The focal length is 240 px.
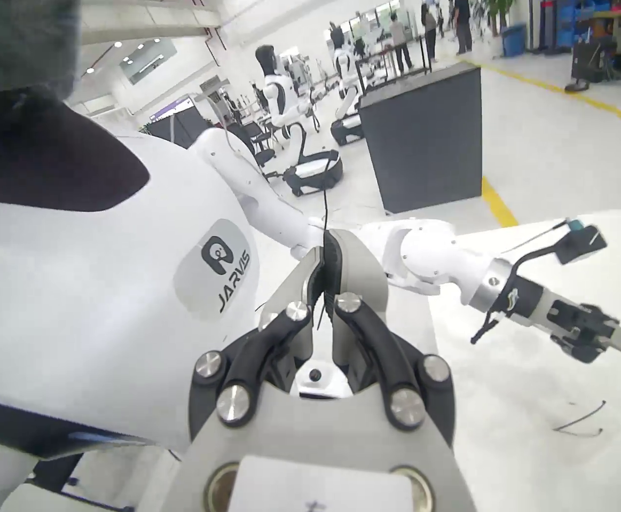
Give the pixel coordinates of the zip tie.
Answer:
[326, 220]

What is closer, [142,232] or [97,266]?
[97,266]

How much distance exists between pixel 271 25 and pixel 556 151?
206.69 inches

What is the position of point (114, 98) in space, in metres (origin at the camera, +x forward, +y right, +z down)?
(4.277, -3.944, -3.153)

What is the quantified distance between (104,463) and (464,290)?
6.679 feet

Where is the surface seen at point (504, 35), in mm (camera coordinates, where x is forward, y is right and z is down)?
(3715, 3623, -4094)

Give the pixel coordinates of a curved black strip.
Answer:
[580,419]

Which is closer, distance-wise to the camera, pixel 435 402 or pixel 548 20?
pixel 435 402

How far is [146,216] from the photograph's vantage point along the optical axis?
0.173 metres

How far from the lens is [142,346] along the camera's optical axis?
0.152 m

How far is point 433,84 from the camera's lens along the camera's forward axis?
1.297 metres

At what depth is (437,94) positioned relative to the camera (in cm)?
132.9

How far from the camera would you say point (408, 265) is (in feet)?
1.052

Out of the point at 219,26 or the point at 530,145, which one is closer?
the point at 530,145

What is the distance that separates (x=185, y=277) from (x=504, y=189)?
2358 mm

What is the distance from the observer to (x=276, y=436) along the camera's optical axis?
5.4 cm

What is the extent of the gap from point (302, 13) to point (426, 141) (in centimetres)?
471.1

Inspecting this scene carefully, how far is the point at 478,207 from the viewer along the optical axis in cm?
174.8

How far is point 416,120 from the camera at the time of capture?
4.716ft
